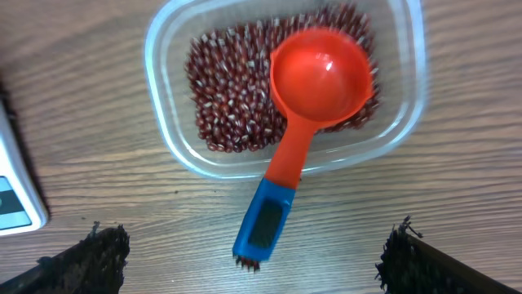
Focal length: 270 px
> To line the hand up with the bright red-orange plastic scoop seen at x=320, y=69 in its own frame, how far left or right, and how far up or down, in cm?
4.2 cm to the right; 4.3 cm up
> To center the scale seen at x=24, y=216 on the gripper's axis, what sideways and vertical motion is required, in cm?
23.3 cm to the left; 10.1 cm down
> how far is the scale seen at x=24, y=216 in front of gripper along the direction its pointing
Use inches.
About 5.3 in
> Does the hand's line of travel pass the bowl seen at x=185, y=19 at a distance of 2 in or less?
No
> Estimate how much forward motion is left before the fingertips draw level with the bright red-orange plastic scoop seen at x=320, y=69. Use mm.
About 118 mm
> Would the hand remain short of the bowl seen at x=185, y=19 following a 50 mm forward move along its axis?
Yes
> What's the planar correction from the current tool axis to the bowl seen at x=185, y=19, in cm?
4.5 cm to the left; 7.4 cm up
